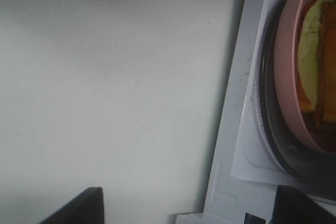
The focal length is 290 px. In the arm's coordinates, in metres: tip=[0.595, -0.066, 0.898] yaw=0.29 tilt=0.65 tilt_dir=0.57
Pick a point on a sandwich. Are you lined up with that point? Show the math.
Sandwich: pixel (331, 58)
Spot straight below the gripper: (71, 138)
Error right in the image: about 0.247 m
Error up in the image: about 0.069 m
Image right, in the arm's axes = (cos(yaw), sin(yaw)) = (cos(0.29), sin(0.29)) = (0.958, 0.286)
Image up, in the arm's axes = (-sin(yaw), cos(yaw)) = (-0.286, 0.958)
Move = error right * image right + error up * image up = 0.247 * (0.958, 0.286) + 0.069 * (-0.286, 0.958) = (0.217, 0.137) m
Goal = tip + move = (0.595, -0.066) + (0.217, 0.137) = (0.812, 0.071) m
Length of the move = sqrt(0.217^2 + 0.137^2) = 0.257 m
Lined up (within 0.02 m)? 0.257 >= 0.02, so no
